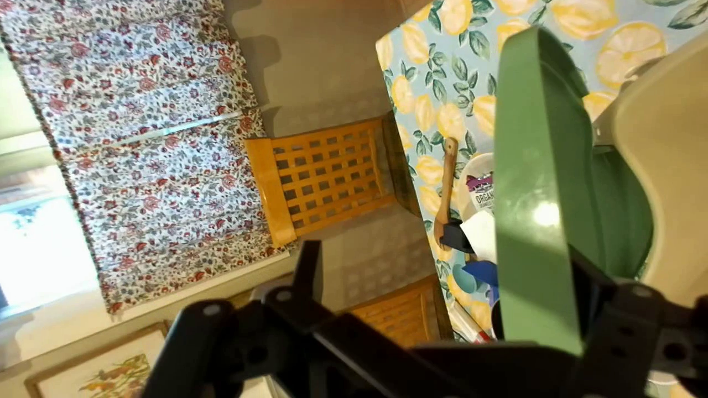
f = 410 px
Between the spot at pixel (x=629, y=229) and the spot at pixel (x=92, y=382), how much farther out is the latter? ~1.06 meters
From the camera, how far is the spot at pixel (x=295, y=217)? ~1.58 meters
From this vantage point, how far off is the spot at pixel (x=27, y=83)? ~1.30 meters
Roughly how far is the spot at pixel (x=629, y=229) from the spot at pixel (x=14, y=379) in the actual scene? ~1.69 meters
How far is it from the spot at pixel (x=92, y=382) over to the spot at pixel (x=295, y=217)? ~0.88 meters
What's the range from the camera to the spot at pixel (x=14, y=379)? ~1.27 meters
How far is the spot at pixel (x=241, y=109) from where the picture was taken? ~1.60 meters
